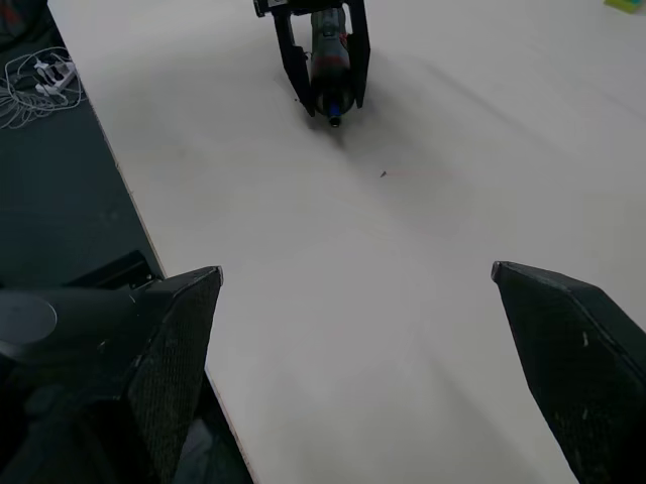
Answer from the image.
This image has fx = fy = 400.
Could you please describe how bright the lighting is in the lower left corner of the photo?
The lower left corner is quite dark, with little detail visible.

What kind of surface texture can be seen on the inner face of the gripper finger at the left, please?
It has a rough, finely textured surface.

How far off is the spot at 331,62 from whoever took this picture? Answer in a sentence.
Its depth is about 30 centimeters.

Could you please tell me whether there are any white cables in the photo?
Yes, there is a tangle of white cables at the upper left.

